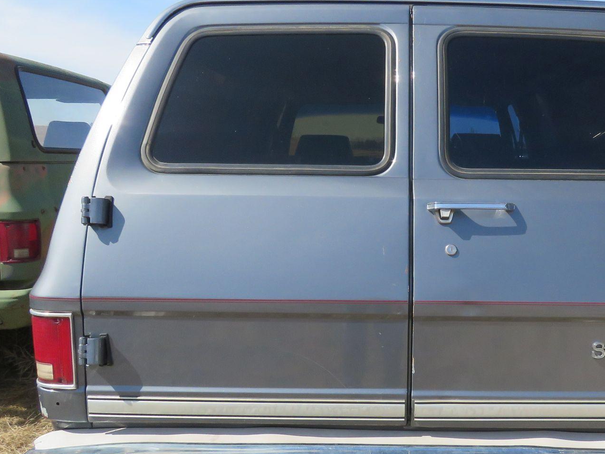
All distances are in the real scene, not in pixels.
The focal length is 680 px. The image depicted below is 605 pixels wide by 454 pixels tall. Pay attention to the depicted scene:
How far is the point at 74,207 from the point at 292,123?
69 cm

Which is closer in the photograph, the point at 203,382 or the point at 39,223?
the point at 203,382

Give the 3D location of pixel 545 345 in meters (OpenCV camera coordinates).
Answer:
(0.70, 0.34, 1.87)

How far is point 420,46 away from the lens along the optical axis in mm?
2118

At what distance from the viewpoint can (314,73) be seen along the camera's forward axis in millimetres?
2197

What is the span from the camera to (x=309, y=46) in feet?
7.20

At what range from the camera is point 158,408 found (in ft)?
6.64

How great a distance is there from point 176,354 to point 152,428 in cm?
24

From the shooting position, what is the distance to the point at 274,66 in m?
2.20

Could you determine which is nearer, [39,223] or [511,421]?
[511,421]

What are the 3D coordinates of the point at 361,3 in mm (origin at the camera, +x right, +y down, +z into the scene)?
(192, -703, 2192)

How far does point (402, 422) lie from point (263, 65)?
1.18 metres

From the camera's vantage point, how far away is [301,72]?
7.21 ft

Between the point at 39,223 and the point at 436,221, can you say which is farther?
the point at 39,223

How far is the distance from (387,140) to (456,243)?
389 mm

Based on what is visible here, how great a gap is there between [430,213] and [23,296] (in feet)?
8.71

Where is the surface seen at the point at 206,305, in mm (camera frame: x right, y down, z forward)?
(-262, 222, 1965)

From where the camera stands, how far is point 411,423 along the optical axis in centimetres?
195

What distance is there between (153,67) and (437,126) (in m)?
0.89

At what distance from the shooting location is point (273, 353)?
6.45ft

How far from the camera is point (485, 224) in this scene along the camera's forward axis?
1.93 m
